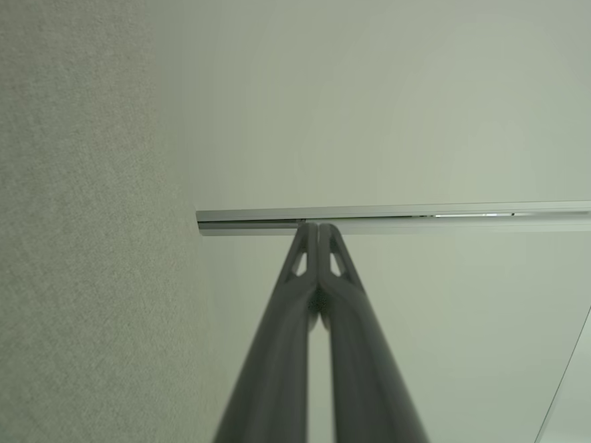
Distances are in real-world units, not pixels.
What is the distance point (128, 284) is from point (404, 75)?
1.853 feet

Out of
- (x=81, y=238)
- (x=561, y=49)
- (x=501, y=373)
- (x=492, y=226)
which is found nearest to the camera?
(x=81, y=238)

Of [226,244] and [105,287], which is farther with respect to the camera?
[226,244]

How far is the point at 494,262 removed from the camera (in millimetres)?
757

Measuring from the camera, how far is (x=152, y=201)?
1.031 ft

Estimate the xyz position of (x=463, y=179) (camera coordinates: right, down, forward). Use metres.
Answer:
(0.363, -0.091, 0.669)

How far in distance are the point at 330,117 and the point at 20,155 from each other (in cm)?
53.2

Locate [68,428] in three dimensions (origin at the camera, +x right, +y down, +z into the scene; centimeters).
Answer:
(-13.6, 12.5, 20.6)

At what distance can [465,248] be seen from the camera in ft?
2.45

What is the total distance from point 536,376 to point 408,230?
63.6cm

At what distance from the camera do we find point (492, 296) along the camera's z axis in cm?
79.5

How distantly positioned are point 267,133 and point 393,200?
0.30 m

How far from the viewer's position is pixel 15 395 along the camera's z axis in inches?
6.87

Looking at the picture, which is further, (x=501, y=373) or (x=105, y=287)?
(x=501, y=373)

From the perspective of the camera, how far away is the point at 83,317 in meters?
0.22

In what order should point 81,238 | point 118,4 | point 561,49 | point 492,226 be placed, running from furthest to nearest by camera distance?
point 492,226 → point 561,49 → point 118,4 → point 81,238

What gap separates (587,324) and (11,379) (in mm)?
1119

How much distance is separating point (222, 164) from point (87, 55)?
46.6 cm

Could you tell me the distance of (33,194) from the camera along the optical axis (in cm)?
18.9

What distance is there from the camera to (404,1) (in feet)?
1.75

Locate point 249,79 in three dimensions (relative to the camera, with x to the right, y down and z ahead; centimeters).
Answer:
(-8.6, -27.0, 61.7)

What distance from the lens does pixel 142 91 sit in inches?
12.01

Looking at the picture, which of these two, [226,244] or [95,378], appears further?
[226,244]
